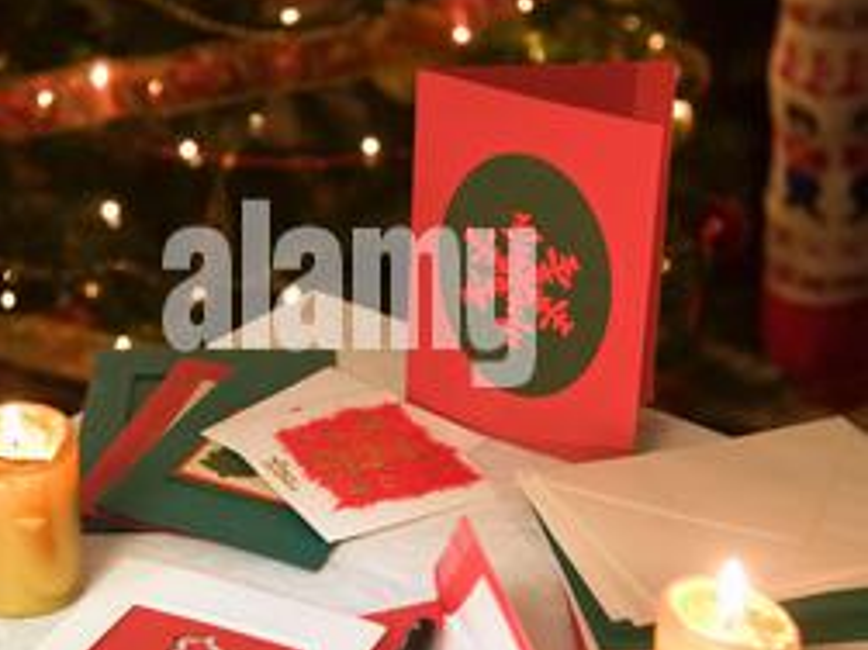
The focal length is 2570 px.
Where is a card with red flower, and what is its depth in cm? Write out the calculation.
Position in the image: (541, 250)
Endpoints: (534, 447), (548, 67)
Size in the image = sqrt((548 - 534)^2 + (447 - 67)^2) = 380 px
Real size ≈ 14.2 cm
Distance from the camera = focal length * real size / size in the image = 2570 * 14.2 / 380 = 96.0 cm
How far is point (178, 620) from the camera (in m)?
0.864
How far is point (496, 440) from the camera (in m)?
0.992
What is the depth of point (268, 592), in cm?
88.4
